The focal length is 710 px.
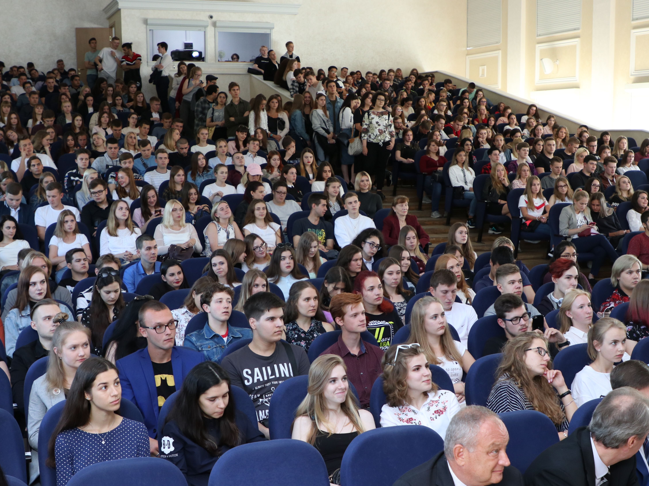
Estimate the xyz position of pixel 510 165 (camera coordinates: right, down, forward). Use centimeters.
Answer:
(232, -97, 881)

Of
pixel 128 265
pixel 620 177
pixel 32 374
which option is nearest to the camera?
pixel 32 374

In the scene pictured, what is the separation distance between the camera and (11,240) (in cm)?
595

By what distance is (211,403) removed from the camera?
2.69 m

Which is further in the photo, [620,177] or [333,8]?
[333,8]

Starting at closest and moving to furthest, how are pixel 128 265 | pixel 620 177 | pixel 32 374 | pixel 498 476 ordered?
1. pixel 498 476
2. pixel 32 374
3. pixel 128 265
4. pixel 620 177

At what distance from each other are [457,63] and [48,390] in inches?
596

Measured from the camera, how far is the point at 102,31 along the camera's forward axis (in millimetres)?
13971

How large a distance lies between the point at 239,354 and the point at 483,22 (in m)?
14.2

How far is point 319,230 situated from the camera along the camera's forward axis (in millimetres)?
6637

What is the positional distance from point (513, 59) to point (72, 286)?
39.8ft

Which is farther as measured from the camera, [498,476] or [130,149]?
[130,149]

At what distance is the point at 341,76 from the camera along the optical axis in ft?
48.5

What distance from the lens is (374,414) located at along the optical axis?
308 centimetres

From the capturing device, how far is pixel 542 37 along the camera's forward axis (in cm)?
1425

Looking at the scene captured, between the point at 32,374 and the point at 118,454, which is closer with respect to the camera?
the point at 118,454

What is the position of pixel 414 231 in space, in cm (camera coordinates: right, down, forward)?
(78, -10, 615)

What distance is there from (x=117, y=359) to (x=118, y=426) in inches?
28.4

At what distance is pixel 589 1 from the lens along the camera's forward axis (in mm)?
12861

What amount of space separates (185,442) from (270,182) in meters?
5.34

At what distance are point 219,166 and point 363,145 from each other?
2352 mm

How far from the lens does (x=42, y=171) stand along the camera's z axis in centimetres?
732

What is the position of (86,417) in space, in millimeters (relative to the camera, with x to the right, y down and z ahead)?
(-882, 649, 2663)
